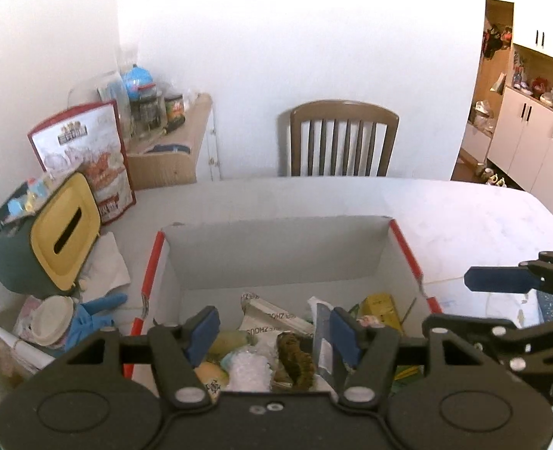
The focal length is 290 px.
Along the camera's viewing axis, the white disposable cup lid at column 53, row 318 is 29 cm out.
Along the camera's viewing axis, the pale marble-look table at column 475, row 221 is 50 cm out.
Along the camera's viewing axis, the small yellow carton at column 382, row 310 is 31 cm out.
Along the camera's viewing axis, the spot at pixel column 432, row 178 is 142 cm out.
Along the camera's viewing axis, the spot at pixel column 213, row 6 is 82 cm out.
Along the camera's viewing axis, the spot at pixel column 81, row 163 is 41 cm out.
